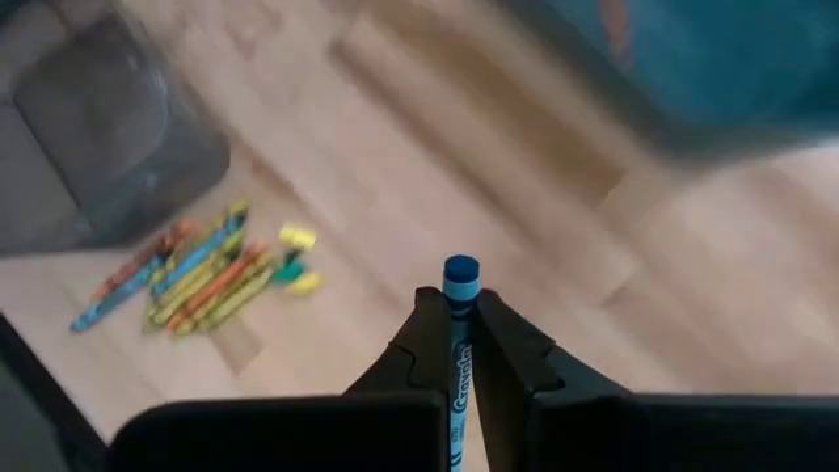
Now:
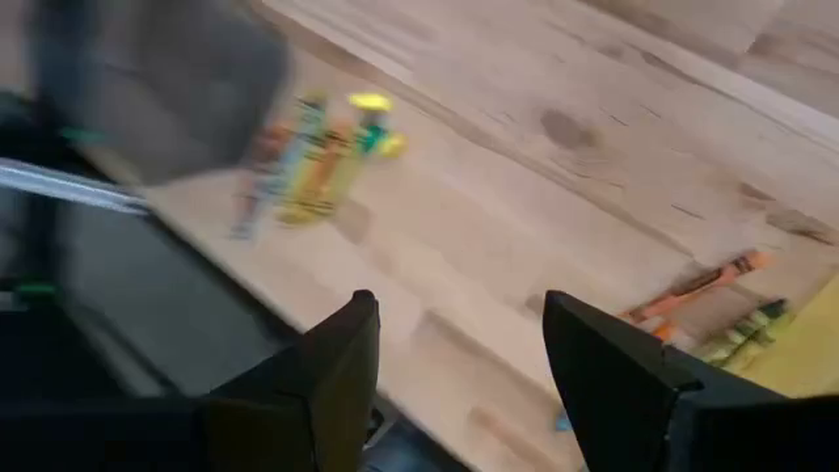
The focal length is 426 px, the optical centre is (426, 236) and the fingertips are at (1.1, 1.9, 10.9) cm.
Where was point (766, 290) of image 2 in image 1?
out of view
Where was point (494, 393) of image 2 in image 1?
out of view
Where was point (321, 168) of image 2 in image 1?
[219, 281]
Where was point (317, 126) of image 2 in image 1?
[231, 239]
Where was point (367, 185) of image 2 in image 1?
[265, 314]
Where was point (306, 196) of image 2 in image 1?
[190, 304]
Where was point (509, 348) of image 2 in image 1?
out of view
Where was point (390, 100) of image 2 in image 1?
[315, 240]
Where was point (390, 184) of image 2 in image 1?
[290, 320]
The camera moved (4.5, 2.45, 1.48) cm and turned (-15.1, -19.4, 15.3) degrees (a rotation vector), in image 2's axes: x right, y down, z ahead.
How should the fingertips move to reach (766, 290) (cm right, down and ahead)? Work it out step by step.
Match in image 1: out of view, so can't triangulate
Depth ~ 23.2 cm
Right of the camera ~ 18.7 cm
Down from the camera ~ 3.0 cm
Offset = (right, down, depth) - fingertips = (18.7, 3.0, 23.2) - (1.1, 1.9, 10.9) = (17.6, 1.1, 12.3) cm
Between the fingers? no
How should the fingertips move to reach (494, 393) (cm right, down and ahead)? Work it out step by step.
Match in image 1: out of view, so can't triangulate
Depth ~ 31.4 cm
Right of the camera = (x - centre x) * depth / focal length = (494 - 426) * 31.4 / 426 = 5.0 cm
Down from the camera = (y - centre y) * depth / focal length = (393 - 236) * 31.4 / 426 = 11.6 cm
Offset = (right, down, depth) - fingertips = (5.0, 11.6, 31.4) - (1.1, 1.9, 10.9) = (3.9, 9.7, 20.5) cm
Between the fingers? no
